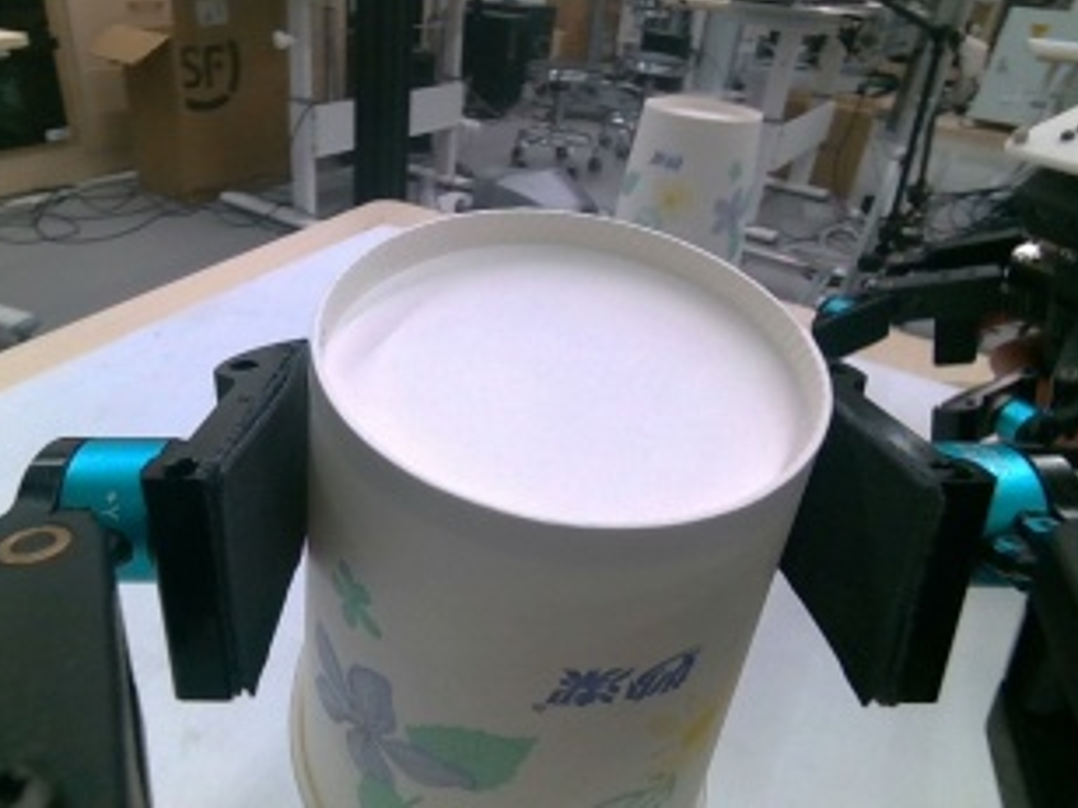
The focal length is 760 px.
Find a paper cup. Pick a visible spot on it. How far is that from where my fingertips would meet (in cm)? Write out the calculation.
Where the fingertips would meet: pixel (526, 437), depth ~ 11.4 cm
Paper cup: pixel (691, 176), depth ~ 33.4 cm
Forward = object depth - fingertip depth = 33.4 - 11.4 = 22.0 cm
Right of the fingertips ~ 9.1 cm
Down from the fingertips ~ -10.0 cm
Straight-line distance = sqrt(forward**2 + right**2 + down**2) = sqrt(22.0**2 + 9.1**2 + (-10.0)**2) = 25.8 cm
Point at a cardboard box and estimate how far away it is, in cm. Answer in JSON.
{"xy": [201, 64], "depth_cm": 230.8}
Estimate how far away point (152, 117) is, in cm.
241.0
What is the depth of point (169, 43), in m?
2.23
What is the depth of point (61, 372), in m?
0.43
